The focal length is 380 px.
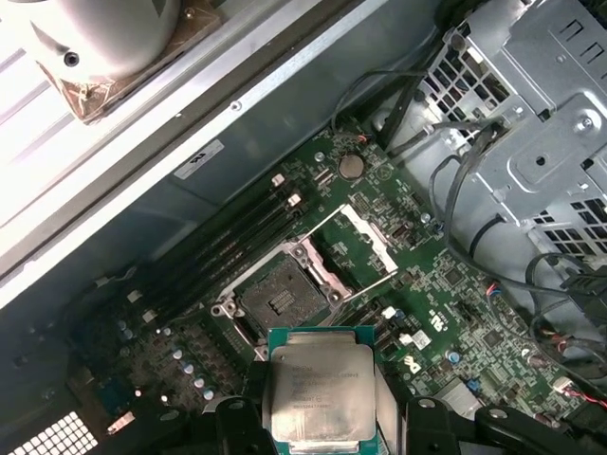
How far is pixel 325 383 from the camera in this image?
154 millimetres

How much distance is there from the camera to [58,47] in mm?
306

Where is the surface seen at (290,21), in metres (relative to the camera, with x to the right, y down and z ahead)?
(-0.010, -0.193, 0.342)

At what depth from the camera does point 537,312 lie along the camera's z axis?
298 mm

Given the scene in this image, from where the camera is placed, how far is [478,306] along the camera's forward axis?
30.5 centimetres

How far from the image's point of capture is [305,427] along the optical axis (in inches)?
5.97

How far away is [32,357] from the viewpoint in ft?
0.776

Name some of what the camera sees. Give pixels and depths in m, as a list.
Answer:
- bare socket (282, 301): 0.306 m
- cpu (321, 391): 0.153 m

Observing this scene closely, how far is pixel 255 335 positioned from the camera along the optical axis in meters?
0.306

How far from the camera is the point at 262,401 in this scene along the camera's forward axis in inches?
4.75

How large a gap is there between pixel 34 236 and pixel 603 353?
1.237 feet

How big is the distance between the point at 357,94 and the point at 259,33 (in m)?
0.117

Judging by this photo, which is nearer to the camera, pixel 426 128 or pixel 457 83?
pixel 457 83

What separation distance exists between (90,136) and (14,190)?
0.085 metres

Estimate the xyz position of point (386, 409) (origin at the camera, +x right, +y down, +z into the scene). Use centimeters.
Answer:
(3.0, 6.3, 13.3)

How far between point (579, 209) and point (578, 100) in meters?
0.073

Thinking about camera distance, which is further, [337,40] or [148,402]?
[148,402]

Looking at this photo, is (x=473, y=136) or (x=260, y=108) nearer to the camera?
(x=260, y=108)
